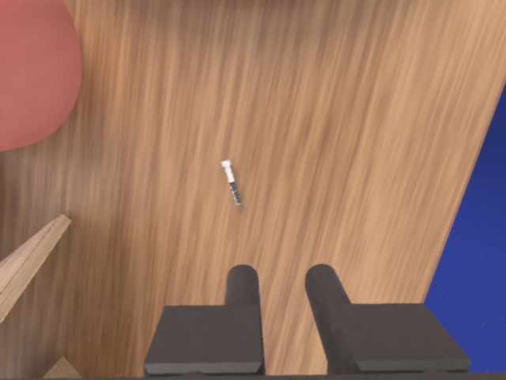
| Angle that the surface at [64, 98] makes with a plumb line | 1 degree |
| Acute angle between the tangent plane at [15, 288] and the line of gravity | 0 degrees |
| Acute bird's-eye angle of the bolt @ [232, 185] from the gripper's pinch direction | 74 degrees |
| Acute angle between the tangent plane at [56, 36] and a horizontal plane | 89 degrees |
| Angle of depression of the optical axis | 73 degrees |
